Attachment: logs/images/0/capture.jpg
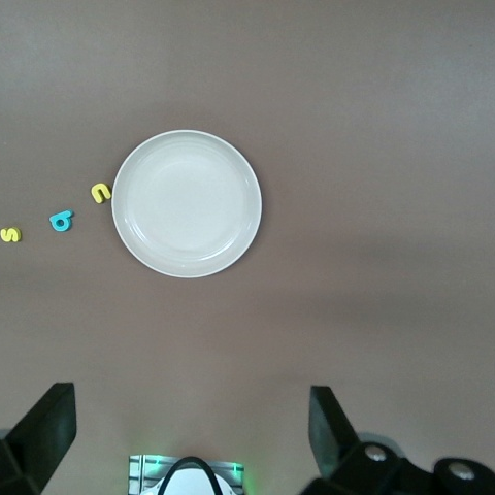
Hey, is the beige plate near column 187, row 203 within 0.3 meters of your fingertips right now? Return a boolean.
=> false
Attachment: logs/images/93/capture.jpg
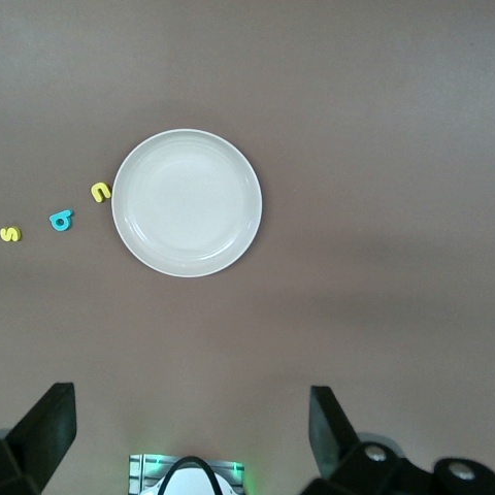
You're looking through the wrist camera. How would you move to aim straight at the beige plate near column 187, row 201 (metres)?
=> 0.034 meters to the left and 0.080 meters up
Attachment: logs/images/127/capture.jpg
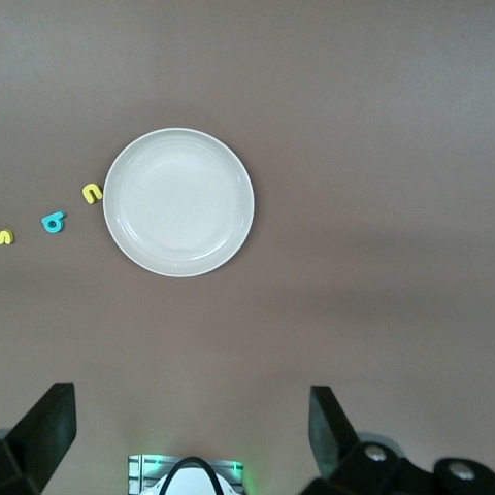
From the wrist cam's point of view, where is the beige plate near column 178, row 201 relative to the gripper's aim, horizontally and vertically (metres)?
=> 0.045 meters to the left and 0.080 meters up
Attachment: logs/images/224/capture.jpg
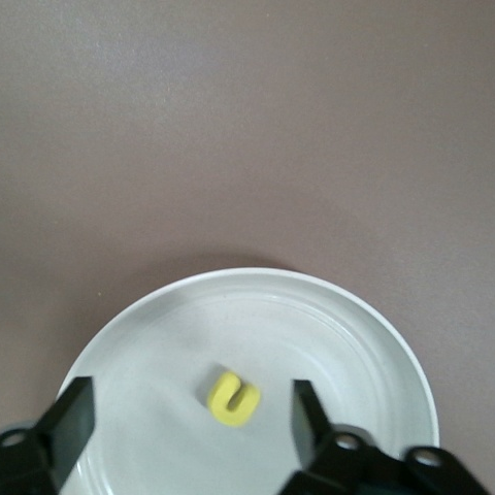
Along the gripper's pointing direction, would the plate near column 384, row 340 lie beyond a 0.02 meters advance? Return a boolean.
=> true
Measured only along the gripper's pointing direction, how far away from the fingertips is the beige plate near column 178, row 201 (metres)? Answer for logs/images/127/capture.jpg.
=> ~0.394 meters
